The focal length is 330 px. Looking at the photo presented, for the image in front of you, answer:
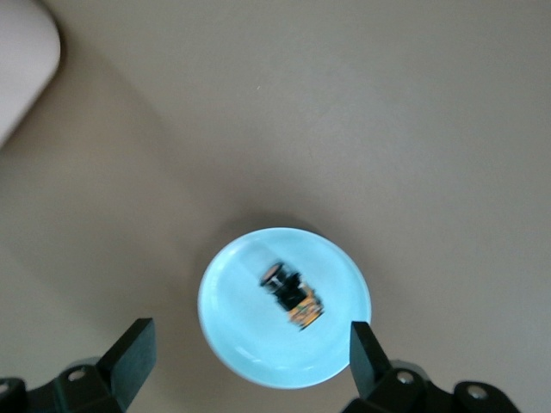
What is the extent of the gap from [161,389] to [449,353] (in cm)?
34.9

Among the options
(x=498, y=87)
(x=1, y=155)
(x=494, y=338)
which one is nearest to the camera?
(x=498, y=87)

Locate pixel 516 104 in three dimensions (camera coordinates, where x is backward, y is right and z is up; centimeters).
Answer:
(-32.3, 23.4, 10.1)

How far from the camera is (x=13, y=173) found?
391 mm

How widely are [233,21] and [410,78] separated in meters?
0.188

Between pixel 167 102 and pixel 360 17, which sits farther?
pixel 167 102

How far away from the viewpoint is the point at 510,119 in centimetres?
32.6

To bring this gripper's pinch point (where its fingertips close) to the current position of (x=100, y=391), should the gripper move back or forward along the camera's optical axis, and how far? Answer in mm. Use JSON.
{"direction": "back", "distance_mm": 64}

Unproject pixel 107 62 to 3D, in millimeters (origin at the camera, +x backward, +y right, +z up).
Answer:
(-358, -185, 158)

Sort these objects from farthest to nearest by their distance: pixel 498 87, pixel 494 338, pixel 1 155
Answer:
pixel 1 155 > pixel 494 338 > pixel 498 87

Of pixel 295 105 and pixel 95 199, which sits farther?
pixel 95 199

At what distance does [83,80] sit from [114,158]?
9.1cm

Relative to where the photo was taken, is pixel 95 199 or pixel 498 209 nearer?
pixel 498 209

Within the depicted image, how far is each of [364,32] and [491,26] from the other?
0.118 meters

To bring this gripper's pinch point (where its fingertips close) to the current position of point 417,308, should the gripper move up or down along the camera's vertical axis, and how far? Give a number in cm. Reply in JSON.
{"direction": "down", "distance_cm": 5.1}

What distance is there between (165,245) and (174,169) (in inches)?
3.52

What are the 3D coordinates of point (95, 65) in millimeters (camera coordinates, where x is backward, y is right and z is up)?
(-360, -199, 155)

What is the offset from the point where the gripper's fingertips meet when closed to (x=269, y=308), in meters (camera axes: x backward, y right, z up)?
(-0.217, 0.001, -0.055)

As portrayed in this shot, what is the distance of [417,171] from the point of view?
34.3cm

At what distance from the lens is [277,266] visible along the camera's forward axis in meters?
0.356

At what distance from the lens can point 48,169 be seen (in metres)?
0.385

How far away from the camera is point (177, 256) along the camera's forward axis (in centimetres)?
38.6

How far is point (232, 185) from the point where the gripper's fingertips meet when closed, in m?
0.222

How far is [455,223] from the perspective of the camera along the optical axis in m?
0.347

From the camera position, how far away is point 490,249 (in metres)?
0.347

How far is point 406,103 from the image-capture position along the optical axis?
333 millimetres

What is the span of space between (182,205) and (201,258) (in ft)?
0.214
